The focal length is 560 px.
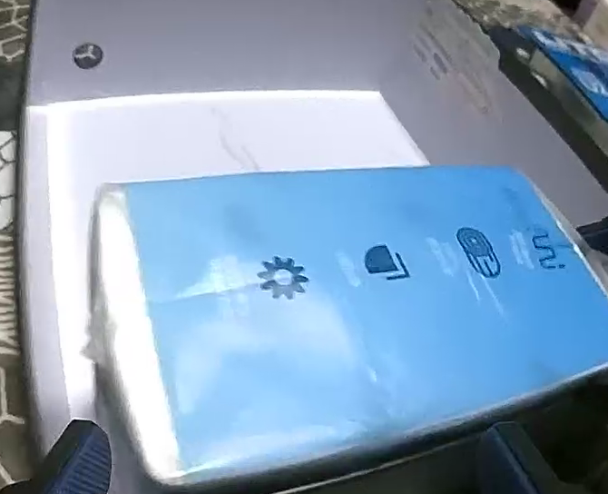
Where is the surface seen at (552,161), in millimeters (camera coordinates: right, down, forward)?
(149, -53, 311)

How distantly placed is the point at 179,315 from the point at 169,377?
1.6 cm

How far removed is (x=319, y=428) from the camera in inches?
4.87

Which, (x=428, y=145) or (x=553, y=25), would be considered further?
(x=553, y=25)

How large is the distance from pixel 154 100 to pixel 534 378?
0.347 meters

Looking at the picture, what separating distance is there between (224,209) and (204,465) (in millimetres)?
72

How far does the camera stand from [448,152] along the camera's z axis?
0.404m

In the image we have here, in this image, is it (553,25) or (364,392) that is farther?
(553,25)

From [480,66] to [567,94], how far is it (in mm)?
207

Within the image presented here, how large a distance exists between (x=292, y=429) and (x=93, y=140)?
0.999 ft

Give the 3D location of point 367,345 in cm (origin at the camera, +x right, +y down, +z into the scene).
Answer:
(1.6, 2.5, 14.0)

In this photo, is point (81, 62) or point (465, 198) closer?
point (465, 198)

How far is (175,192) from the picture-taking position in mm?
157

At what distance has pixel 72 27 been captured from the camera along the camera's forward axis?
0.337 meters

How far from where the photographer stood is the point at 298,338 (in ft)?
0.449

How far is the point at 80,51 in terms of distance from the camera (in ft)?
1.162

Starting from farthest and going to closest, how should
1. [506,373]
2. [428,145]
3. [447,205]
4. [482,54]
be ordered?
[428,145]
[482,54]
[447,205]
[506,373]

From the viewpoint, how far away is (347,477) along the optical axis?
0.132 meters

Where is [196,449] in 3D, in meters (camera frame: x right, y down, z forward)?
(-0.023, 0.044, 0.114)

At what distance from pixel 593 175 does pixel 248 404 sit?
251 mm

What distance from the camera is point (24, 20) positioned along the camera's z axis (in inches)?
18.10

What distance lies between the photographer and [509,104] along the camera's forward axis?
0.340m

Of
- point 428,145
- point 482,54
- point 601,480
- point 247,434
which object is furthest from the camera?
point 428,145
